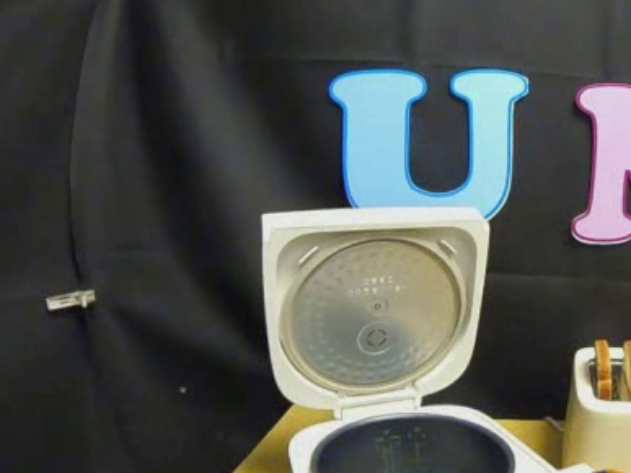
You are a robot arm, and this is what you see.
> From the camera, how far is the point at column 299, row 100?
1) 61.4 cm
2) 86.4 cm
2
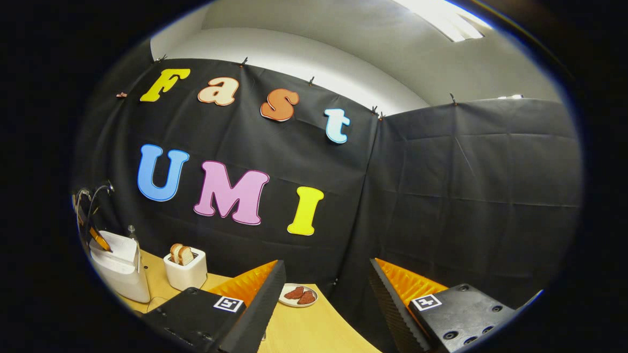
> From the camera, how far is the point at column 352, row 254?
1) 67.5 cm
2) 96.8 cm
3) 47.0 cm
2
